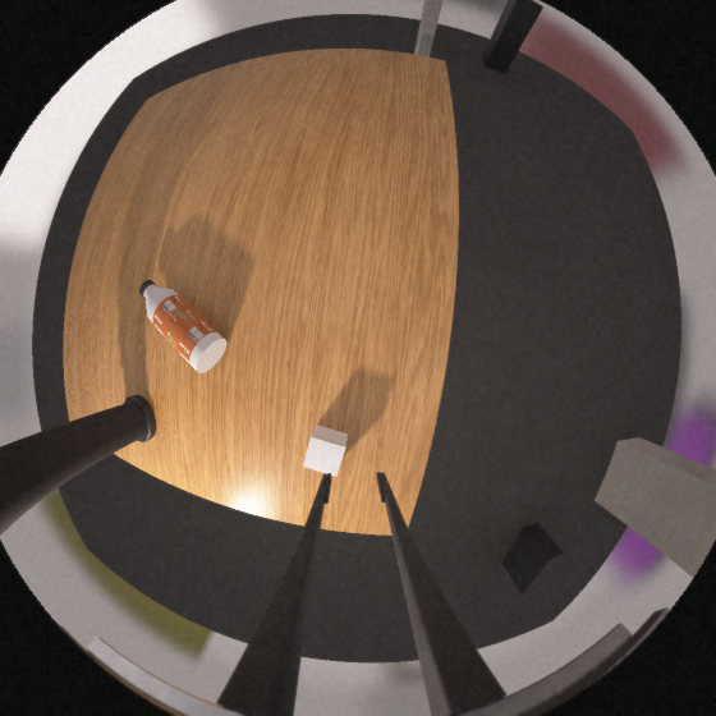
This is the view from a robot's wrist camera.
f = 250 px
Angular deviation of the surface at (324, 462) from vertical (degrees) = 90
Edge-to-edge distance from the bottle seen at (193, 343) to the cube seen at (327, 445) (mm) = 172
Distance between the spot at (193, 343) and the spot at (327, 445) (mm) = 215
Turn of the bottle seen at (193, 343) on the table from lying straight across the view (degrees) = 38
